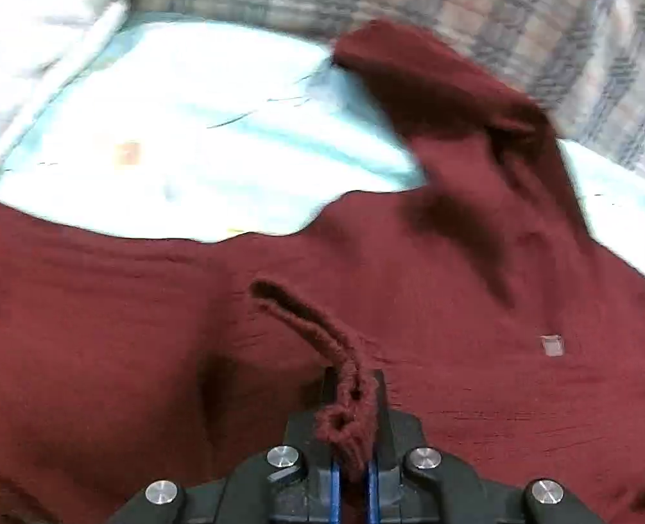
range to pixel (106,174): 8.9 inches.
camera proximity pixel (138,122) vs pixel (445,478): Pixel (445,478).
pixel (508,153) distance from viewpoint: 11.9 inches.
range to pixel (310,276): 8.0 inches.
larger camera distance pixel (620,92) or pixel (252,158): Pixel (620,92).
